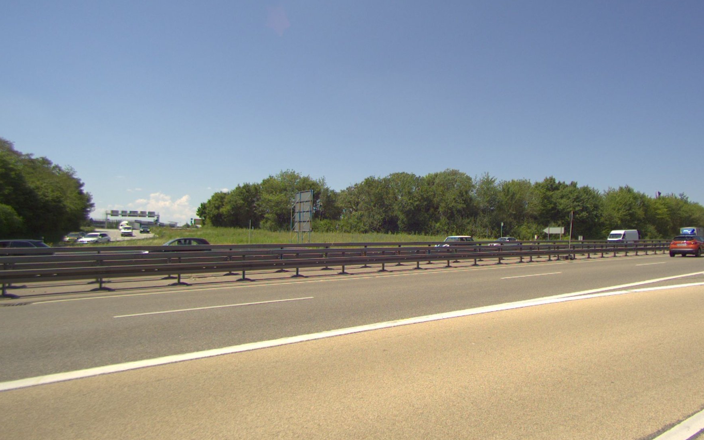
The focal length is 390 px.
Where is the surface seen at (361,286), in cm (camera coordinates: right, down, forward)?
(24, 167, 1027)

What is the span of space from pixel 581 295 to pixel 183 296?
8.88m

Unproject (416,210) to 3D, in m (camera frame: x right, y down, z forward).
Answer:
(12.81, -1.75, 77.96)

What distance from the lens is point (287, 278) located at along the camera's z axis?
1293 centimetres

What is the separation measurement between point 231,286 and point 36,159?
8496cm

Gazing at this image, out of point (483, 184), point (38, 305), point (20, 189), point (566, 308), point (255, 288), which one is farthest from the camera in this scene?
point (483, 184)

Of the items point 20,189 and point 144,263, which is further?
point 20,189

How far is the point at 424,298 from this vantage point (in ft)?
26.1

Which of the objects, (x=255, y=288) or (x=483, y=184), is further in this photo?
(x=483, y=184)

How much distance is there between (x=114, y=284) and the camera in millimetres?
11403

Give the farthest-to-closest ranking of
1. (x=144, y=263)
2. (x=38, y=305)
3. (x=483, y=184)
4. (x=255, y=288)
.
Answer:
(x=483, y=184)
(x=144, y=263)
(x=255, y=288)
(x=38, y=305)

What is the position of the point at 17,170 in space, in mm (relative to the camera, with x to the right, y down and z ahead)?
(-46031, -6539, 56342)

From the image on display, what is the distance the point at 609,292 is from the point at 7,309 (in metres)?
12.5

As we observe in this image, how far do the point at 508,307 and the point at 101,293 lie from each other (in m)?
9.50

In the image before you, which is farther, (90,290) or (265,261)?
(265,261)

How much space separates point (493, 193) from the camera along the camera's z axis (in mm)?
77825

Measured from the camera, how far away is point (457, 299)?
7733 millimetres

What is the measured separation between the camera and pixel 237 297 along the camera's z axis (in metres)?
8.82

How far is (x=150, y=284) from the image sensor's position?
1148 centimetres

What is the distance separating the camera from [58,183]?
6587cm

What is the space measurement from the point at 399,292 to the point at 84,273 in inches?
333

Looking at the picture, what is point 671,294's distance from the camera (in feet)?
27.3

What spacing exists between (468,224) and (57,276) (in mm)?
74659
